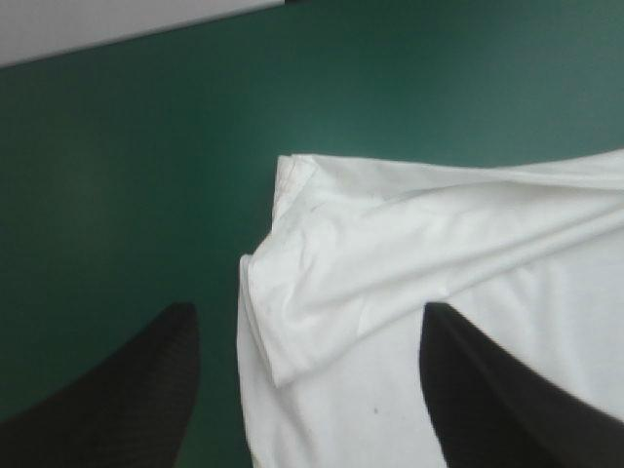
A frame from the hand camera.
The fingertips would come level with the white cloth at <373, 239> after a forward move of 0.18 m.
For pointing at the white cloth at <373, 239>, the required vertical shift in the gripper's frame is down.
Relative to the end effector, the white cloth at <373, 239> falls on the right.
